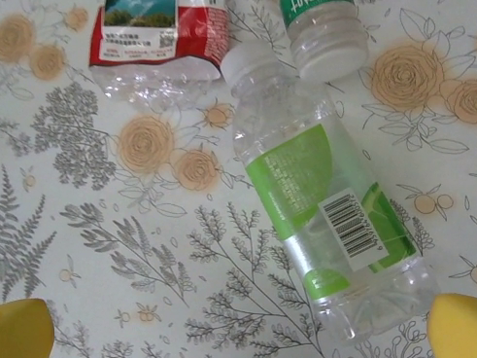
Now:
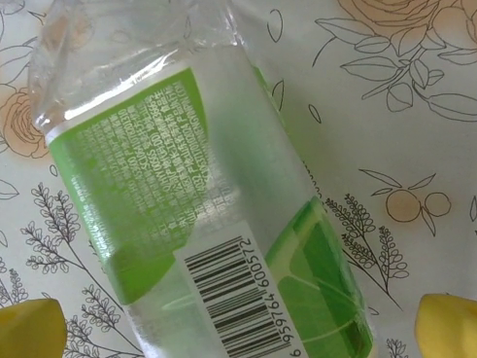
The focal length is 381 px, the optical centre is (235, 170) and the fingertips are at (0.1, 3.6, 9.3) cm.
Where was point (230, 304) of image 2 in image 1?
[346, 226]
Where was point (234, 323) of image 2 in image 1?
[349, 235]
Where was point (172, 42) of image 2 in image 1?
[307, 114]
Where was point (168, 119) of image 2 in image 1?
[311, 145]
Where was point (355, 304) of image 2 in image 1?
[404, 229]
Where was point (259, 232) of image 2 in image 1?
[357, 192]
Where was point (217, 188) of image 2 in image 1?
[336, 172]
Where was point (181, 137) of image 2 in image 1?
[318, 153]
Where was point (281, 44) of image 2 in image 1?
[344, 118]
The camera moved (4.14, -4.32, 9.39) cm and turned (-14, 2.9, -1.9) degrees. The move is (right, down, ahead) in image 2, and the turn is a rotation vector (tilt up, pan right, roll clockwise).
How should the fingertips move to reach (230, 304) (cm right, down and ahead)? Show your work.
Same point in image 1: (346, 226)
Lens distortion: small
Without the rotation = (346, 226) rotated by (14, -2.9, 1.9) degrees = (324, 136)
Parallax in y = 136 - 304 = -168 px
Pixels from centre = 136 - 170 = -34 px
Depth = (focal length * move down - pixels from centre * move ahead) / parallax = (381 * (-4.32) - (-34) * 9.39) / (-168) = (-1645.92 - (-319.26)) / (-168) = -1326.66 / (-168) = 7.9 cm
Right of the camera = (x - centre x) * depth / focal length = (230 - 235) * 7.9 / 381 = -0.1 cm
Down from the camera = (y - centre y) * depth / focal length = (304 - 170) * 7.9 / 381 = 2.8 cm
From the fingertips = (right, down, depth) - fingertips = (-0.1, 2.8, 7.9) - (0.1, 3.6, 9.3) = (-0.2, -0.8, -1.4) cm
Is that point where the fingertips would close? maybe
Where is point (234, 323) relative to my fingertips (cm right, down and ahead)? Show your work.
Same point in image 1: (349, 235)
Lens distortion: small
Without the rotation = (349, 235) rotated by (14, -2.9, 1.9) degrees = (326, 144)
Parallax in y = 144 - 323 = -179 px
Pixels from centre = 144 - 170 = -26 px
Depth = (focal length * move down - pixels from centre * move ahead) / parallax = (381 * (-4.32) - (-26) * 9.39) / (-179) = (-1645.92 - (-244.14)) / (-179) = -1401.78 / (-179) = 7.8 cm
Right of the camera = (x - centre x) * depth / focal length = (234 - 235) * 7.8 / 381 = 0.0 cm
Down from the camera = (y - centre y) * depth / focal length = (323 - 170) * 7.8 / 381 = 3.1 cm
From the fingertips = (right, down, depth) - fingertips = (0.0, 3.1, 7.8) - (0.1, 3.6, 9.3) = (-0.1, -0.5, -1.5) cm
Is that point where the fingertips would close? yes
